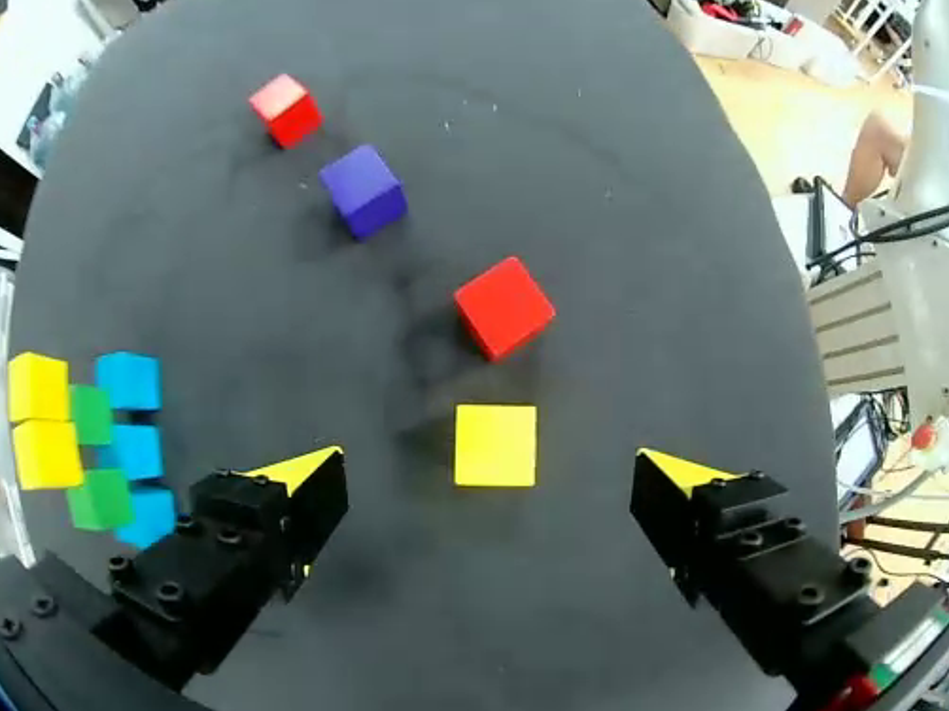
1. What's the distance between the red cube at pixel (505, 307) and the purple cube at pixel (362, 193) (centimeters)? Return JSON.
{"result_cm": 8.2}
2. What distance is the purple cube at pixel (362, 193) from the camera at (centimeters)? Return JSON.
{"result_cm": 16.6}
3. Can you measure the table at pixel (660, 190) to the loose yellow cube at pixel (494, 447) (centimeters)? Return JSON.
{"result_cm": 16.6}
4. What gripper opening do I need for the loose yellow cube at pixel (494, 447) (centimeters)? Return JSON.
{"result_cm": 3.1}
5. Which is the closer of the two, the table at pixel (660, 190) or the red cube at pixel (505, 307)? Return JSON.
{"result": "red cube"}
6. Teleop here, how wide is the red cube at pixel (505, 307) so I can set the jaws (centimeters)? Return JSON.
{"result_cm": 3.3}
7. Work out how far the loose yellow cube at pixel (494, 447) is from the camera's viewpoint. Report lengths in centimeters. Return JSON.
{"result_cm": 14.1}
